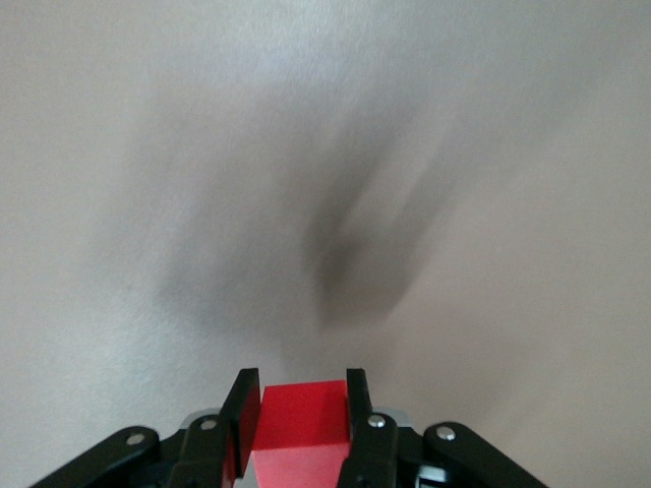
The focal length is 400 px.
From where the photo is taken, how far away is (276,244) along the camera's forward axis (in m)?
0.198

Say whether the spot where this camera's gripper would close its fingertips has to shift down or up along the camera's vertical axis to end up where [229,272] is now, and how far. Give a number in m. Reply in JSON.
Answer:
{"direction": "up", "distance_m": 0.046}

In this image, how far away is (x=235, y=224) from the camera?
193 mm

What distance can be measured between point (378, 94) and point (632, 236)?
0.160m

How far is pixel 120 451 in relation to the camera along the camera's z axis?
0.102m

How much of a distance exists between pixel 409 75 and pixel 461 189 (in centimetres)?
6.0

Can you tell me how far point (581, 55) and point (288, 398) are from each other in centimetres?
19.8

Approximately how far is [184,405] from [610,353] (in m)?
0.259

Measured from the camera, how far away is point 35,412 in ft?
0.732

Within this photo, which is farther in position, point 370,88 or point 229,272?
point 229,272

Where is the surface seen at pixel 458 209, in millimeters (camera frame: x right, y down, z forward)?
(66, -18, 199)

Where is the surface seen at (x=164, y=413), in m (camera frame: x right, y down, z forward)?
(-0.096, 0.099, 0.230)

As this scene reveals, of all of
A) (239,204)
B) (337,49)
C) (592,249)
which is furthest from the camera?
(592,249)

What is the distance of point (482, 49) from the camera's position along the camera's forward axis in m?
0.173

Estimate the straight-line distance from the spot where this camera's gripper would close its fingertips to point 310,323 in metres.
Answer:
0.055

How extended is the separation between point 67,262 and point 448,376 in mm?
217

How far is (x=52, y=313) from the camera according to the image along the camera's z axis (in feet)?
0.664

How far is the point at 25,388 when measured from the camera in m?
0.217

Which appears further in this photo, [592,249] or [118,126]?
[592,249]

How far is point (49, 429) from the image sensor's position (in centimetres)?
22.8

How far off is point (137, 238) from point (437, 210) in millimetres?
149

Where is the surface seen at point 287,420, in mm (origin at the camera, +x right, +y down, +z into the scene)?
(-15, 66, 147)

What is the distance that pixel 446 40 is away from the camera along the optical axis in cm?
17.0

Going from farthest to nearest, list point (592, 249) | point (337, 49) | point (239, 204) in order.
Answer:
point (592, 249), point (239, 204), point (337, 49)

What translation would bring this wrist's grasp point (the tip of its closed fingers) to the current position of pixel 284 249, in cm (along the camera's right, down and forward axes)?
(-1.1, -5.8, 3.6)

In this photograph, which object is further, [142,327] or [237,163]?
[142,327]

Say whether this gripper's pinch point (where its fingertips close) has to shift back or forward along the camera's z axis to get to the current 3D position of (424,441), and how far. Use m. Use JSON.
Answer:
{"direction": "back", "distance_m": 0.055}
